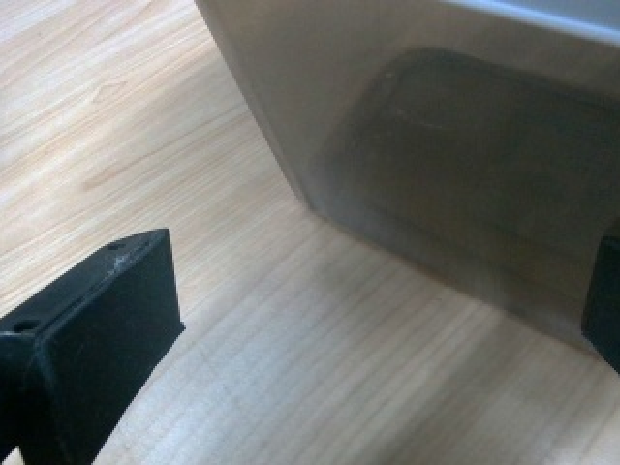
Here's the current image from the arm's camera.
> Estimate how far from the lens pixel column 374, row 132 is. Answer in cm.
11.5
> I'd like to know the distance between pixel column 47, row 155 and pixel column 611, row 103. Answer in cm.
24.9
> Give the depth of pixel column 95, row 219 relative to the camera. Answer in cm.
20.2
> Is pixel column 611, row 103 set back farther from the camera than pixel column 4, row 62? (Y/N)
N
